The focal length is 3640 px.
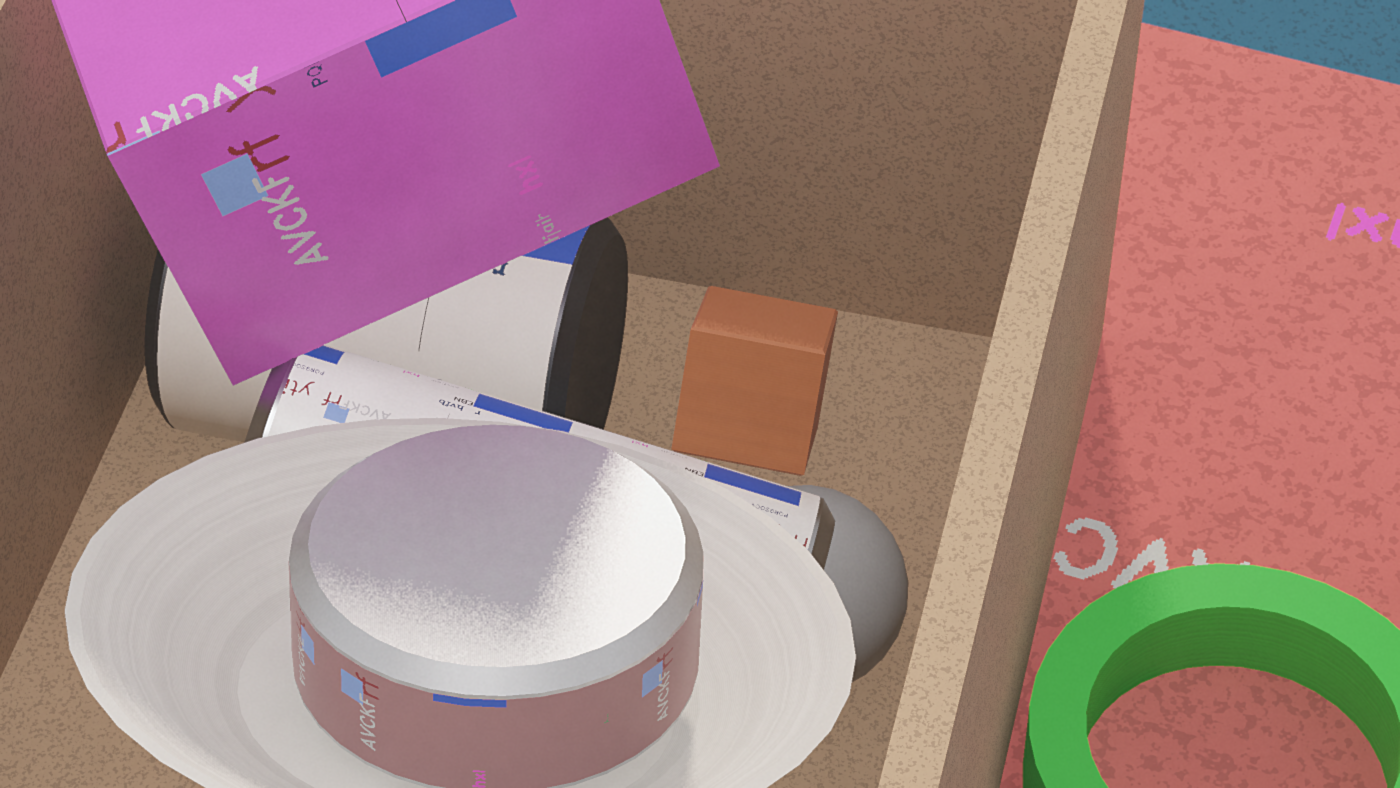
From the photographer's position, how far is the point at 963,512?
731mm

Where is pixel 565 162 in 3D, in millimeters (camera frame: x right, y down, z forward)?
(-30, -52, 820)

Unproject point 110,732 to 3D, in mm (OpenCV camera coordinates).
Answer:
(-146, 84, 900)

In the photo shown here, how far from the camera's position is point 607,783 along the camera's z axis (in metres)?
0.744

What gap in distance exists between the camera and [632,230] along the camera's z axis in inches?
39.07

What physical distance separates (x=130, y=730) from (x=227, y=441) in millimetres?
260

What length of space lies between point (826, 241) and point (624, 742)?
27.2cm

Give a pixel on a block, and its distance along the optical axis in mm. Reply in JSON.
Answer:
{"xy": [754, 380], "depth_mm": 838}

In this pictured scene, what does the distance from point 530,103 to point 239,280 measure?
0.076 meters

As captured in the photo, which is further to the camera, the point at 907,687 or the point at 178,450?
the point at 178,450

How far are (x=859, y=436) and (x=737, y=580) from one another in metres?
0.178

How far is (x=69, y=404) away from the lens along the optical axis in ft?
3.038

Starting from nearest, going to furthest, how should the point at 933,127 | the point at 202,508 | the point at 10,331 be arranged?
the point at 202,508, the point at 10,331, the point at 933,127

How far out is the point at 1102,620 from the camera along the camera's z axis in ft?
2.946

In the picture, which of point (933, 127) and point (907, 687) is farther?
point (933, 127)

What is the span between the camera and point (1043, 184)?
79.3 centimetres

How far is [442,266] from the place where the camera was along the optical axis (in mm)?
828

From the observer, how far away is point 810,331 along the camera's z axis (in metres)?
0.845
